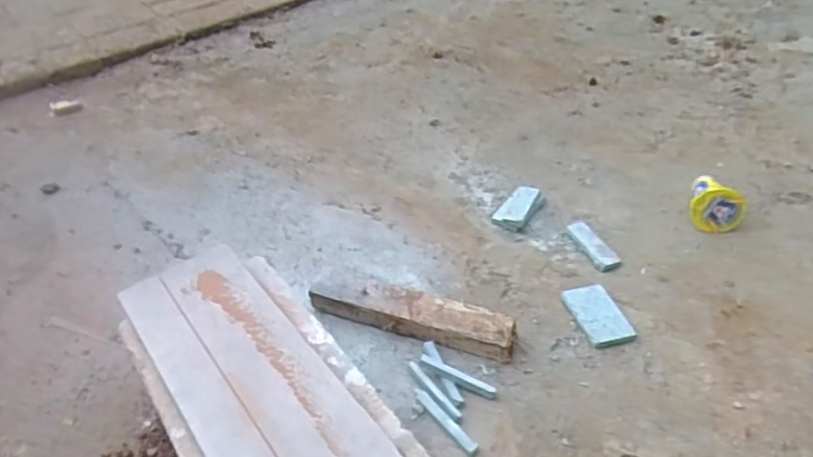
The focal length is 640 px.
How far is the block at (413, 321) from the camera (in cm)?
86.6
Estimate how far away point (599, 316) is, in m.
0.854
